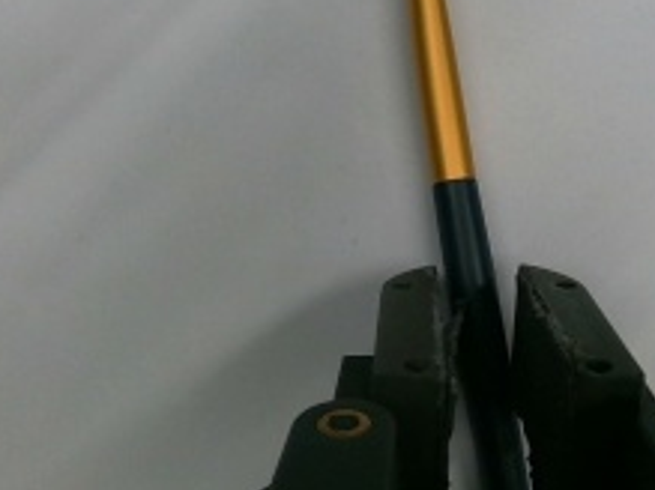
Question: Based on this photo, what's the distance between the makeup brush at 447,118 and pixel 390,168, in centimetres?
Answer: 1.3 cm

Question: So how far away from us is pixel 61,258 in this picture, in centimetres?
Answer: 12.1 cm

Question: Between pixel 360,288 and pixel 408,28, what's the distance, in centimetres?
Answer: 4.6 cm

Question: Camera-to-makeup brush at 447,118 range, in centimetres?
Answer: 10.9 cm

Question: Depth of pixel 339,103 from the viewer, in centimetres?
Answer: 11.6 cm

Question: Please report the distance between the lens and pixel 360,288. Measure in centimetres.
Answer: 11.3 cm

